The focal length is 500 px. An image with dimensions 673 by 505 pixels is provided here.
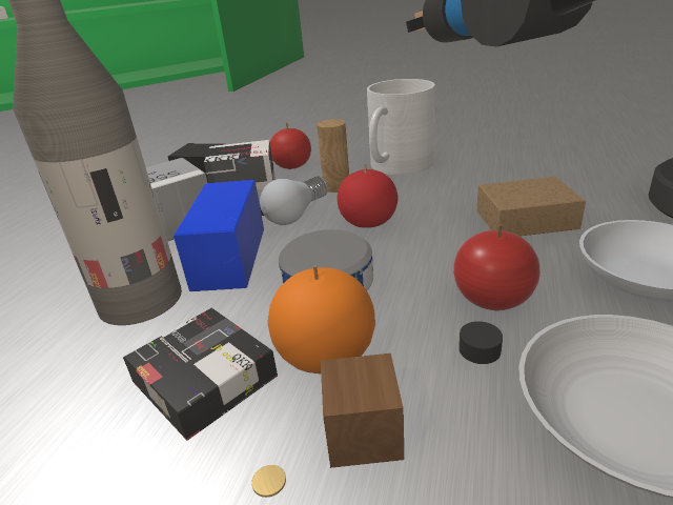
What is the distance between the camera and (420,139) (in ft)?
2.138

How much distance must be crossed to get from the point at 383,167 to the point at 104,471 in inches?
19.50

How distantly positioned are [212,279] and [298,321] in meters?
0.165

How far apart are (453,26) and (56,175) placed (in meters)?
0.549

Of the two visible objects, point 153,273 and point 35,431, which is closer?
point 35,431

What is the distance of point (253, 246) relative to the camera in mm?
505

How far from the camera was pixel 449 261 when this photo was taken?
47.6cm

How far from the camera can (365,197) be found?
510 millimetres

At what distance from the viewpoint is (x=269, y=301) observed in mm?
445

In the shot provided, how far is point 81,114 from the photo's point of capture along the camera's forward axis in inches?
13.58

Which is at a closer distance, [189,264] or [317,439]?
[317,439]

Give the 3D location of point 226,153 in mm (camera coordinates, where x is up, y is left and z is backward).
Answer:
(116, 128, -576)

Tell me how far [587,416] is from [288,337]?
19.3 centimetres

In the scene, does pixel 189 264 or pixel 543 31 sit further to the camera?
pixel 543 31

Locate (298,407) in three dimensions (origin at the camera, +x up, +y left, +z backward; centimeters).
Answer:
(-10.5, 2.6, -33.5)

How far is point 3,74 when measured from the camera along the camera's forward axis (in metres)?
1.364

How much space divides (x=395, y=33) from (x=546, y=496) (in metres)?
1.875

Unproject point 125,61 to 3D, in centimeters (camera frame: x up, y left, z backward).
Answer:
(57.6, 63.6, -149.3)

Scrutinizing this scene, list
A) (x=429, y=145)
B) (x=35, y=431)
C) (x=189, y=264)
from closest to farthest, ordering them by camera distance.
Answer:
1. (x=35, y=431)
2. (x=189, y=264)
3. (x=429, y=145)

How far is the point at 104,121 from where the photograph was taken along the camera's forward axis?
0.357 m

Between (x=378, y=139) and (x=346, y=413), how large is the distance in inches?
18.21

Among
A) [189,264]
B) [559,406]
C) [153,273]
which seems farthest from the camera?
[189,264]

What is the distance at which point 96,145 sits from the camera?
1.175 ft
